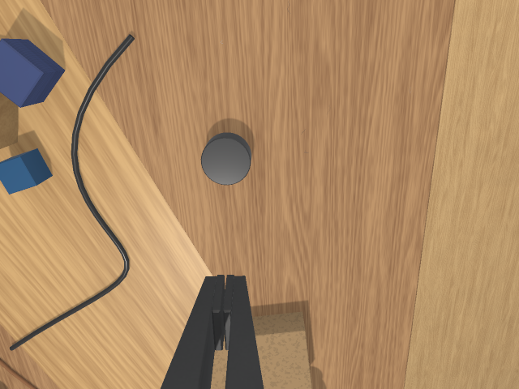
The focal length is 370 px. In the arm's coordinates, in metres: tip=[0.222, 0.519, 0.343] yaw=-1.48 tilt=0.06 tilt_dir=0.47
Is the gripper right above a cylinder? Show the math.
Cylinder: pixel (226, 159)
Where the gripper would land: (250, 132)
Gap right in the image ≈ -0.021 m
Gap up in the image ≈ -0.019 m
Image right, in the arm's axes = (cos(yaw), sin(yaw)) = (cos(-1.48), sin(-1.48)) = (0.091, -0.996)
Image up, in the arm's axes = (-sin(yaw), cos(yaw)) = (0.996, 0.091)
Move = gap right × image right + gap up × image up = -0.021 × (0.091, -0.996) + (-0.019) × (0.996, 0.091) = (-0.021, 0.019) m
New position = tip + move = (0.222, 0.519) + (-0.021, 0.019) = (0.201, 0.538) m
Length of the move = √((-0.021)² + 0.019²) = 0.028 m
Lined up (within 0.02 m)? 0.028 ≥ 0.02, so no
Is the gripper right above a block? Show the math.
Block: pixel (26, 72)
Where the gripper would land: (250, 132)
Gap right in the image ≈ -0.175 m
Gap up in the image ≈ 0.058 m
Image right, in the arm's axes = (cos(yaw), sin(yaw)) = (cos(-1.48), sin(-1.48)) = (0.091, -0.996)
Image up, in the arm's axes = (-sin(yaw), cos(yaw)) = (0.996, 0.091)
Move = gap right × image right + gap up × image up = -0.175 × (0.091, -0.996) + 0.058 × (0.996, 0.091) = (0.042, 0.180) m
New position = tip + move = (0.222, 0.519) + (0.042, 0.180) = (0.264, 0.699) m
Length of the move = √(0.042² + 0.180²) = 0.185 m
Lined up (within 0.02 m)? 0.185 ≥ 0.02, so no
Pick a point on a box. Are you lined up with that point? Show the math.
Box: pixel (274, 353)
Where the gripper would land: (250, 132)
Gap right in the image ≈ 0.023 m
Gap up in the image ≈ -0.238 m
Image right, in the arm's axes = (cos(yaw), sin(yaw)) = (cos(-1.48), sin(-1.48)) = (0.091, -0.996)
Image up, in the arm's axes = (-sin(yaw), cos(yaw)) = (0.996, 0.091)
Move = gap right × image right + gap up × image up = 0.023 × (0.091, -0.996) + (-0.238) × (0.996, 0.091) = (-0.235, -0.045) m
New position = tip + move = (0.222, 0.519) + (-0.235, -0.045) = (-0.013, 0.474) m
Length of the move = √((-0.235)² + (-0.045)²) = 0.239 m
Lined up (within 0.02 m)? 0.239 ≥ 0.02, so no
